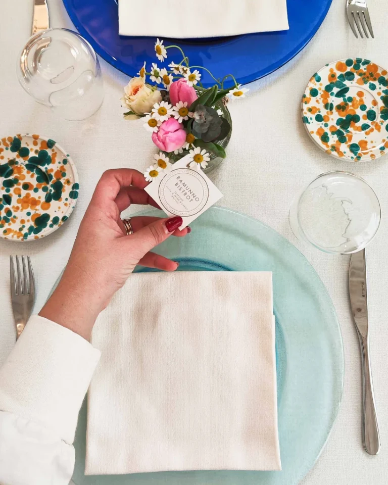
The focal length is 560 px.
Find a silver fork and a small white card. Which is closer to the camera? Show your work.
Silver fork: at (22, 293), depth ≈ 62.5 cm
Small white card: at (184, 191), depth ≈ 54.1 cm
Comparison: 54.1 < 62.5
Answer: small white card
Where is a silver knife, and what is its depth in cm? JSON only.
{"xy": [364, 346], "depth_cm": 59.8}
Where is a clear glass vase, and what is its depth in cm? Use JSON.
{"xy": [220, 142], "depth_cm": 55.1}
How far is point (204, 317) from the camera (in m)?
0.57
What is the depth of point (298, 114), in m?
0.64
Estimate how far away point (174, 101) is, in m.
0.50
